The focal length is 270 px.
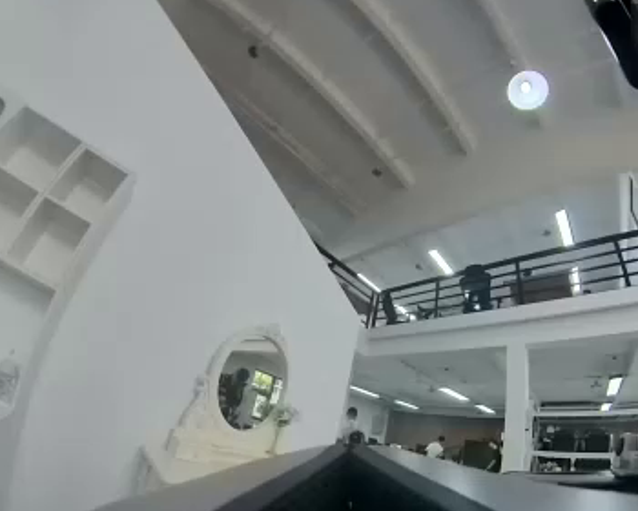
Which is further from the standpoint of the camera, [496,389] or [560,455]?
[496,389]

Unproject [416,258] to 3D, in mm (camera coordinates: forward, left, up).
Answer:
(5846, -2130, -18)

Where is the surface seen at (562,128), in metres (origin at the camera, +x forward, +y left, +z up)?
(3.664, -4.050, 2.418)

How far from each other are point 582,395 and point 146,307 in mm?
6318

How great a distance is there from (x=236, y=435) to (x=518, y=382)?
2.908 metres

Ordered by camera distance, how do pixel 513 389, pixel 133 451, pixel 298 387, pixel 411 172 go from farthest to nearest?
pixel 411 172
pixel 513 389
pixel 298 387
pixel 133 451

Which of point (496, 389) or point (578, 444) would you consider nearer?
point (578, 444)

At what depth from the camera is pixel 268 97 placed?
4672mm

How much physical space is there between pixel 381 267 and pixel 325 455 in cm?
630.8

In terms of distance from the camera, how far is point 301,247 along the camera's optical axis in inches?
78.00

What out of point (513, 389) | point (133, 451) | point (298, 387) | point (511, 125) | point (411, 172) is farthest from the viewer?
point (411, 172)

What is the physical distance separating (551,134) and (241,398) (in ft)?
19.324

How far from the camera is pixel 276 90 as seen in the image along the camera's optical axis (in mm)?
4560

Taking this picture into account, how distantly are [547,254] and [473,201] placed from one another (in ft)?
5.697

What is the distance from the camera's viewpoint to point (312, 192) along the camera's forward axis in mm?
6052

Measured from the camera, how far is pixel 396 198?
576.6 cm

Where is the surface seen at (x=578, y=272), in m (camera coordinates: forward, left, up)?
(2.681, -3.309, -0.065)

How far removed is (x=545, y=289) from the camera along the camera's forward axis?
265.7 centimetres

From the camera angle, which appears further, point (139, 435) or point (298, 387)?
point (298, 387)

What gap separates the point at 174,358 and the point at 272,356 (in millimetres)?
620

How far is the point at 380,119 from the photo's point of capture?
15.827 ft

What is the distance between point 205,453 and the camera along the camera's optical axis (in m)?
1.040

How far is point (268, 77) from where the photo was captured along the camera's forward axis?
4397mm
